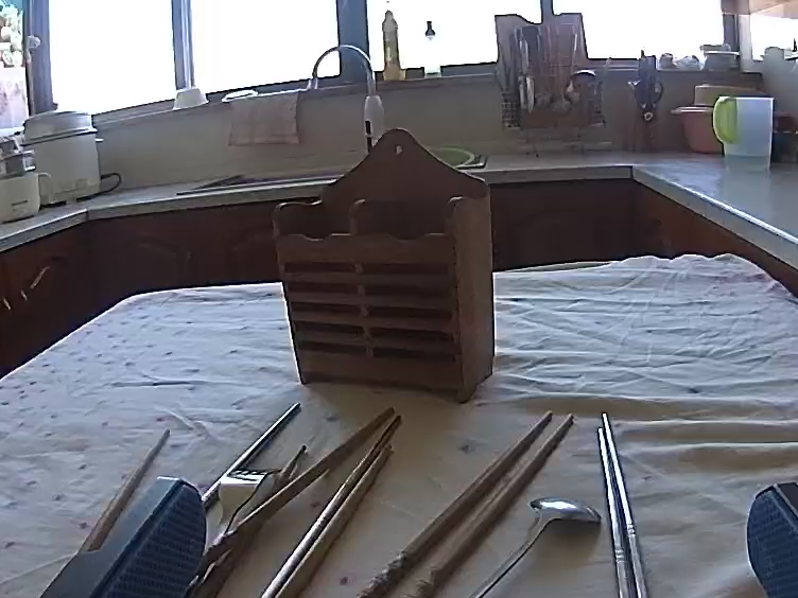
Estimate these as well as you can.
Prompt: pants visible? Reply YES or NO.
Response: NO

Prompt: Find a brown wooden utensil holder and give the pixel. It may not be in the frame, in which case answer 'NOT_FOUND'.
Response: 386,292

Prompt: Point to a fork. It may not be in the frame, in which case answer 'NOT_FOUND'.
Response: 247,480

